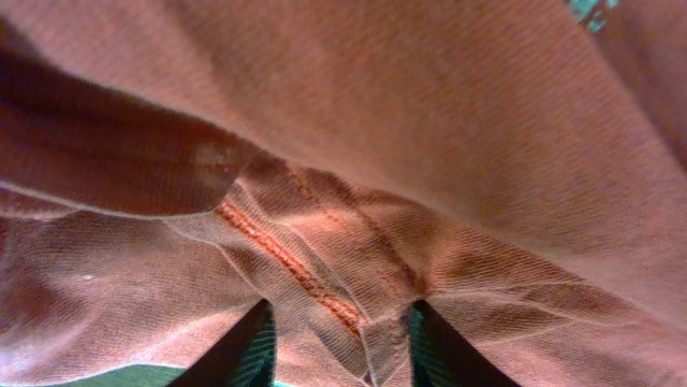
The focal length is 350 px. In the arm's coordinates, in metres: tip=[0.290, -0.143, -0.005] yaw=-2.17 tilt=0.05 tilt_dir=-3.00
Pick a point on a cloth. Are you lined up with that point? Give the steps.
Cloth: pixel (341, 159)
Going straight down, the gripper lands at: (341, 317)
Offset right in the picture ≈ 0.000 m
Offset up in the picture ≈ 0.057 m
Picture right, in the arm's axes = (cos(yaw), sin(yaw)) = (cos(-2.17), sin(-2.17)) = (-0.564, -0.826)
Picture up, in the arm's axes = (-sin(yaw), cos(yaw)) = (0.826, -0.564)
Move = offset right × picture right + offset up × picture up = 0.000 × (-0.564, -0.826) + 0.057 × (0.826, -0.564) = (0.047, -0.032) m
New position = tip + move = (0.290, -0.143) + (0.047, -0.032) = (0.337, -0.175) m
Length of the move = √(0.047² + (-0.032)²) = 0.057 m
Lined up (within 0.02 m)? 0.057 ≥ 0.02, so no
